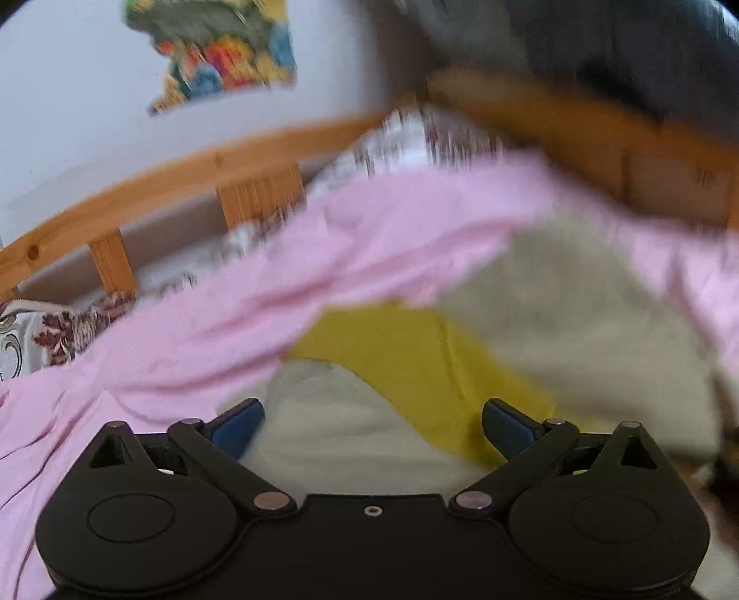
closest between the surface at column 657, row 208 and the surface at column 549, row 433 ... the surface at column 549, row 433
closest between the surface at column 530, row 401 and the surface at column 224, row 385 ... the surface at column 530, row 401
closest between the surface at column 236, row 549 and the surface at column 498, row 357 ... the surface at column 236, row 549
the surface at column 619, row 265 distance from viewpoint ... 170 millimeters
